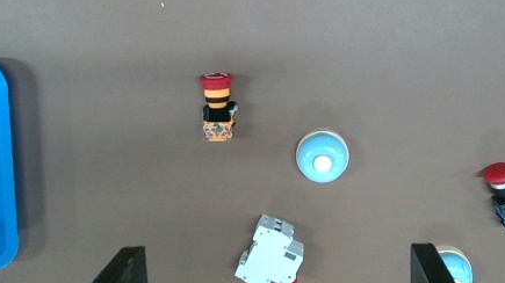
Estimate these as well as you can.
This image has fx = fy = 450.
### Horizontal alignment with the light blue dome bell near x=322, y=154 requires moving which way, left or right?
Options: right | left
right

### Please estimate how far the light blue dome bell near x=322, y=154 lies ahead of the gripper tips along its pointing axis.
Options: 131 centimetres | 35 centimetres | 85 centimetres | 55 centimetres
35 centimetres

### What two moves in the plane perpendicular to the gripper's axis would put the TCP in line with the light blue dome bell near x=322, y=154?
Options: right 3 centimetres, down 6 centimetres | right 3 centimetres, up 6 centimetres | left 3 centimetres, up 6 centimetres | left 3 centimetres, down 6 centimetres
right 3 centimetres, down 6 centimetres

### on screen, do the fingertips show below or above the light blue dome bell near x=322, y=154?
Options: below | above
below

